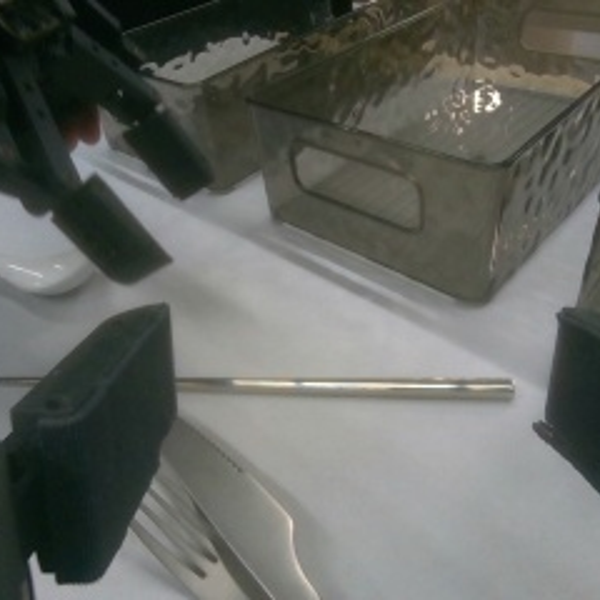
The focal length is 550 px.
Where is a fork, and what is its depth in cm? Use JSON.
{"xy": [171, 526], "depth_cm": 19.7}
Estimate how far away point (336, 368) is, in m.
0.245
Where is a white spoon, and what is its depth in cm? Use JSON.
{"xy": [48, 276], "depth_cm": 30.9}
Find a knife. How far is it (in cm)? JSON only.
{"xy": [251, 521], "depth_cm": 17.9}
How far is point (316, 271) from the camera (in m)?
0.300
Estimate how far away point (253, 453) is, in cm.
21.7
